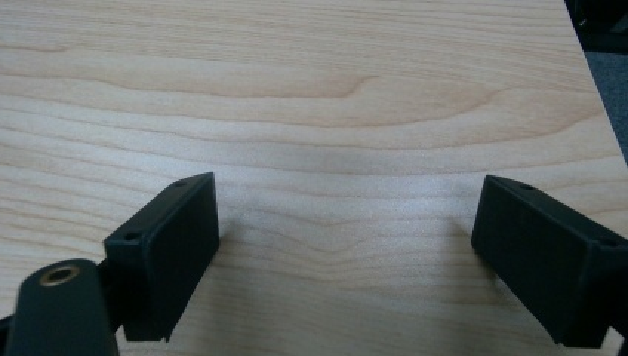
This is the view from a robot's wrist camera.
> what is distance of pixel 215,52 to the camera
179 mm
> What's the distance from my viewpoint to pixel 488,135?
158 mm
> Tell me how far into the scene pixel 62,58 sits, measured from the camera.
177 mm
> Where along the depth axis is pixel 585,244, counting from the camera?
64 mm
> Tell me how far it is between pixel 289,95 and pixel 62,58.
129 mm
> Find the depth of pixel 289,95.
167 mm
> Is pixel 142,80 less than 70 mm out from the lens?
no
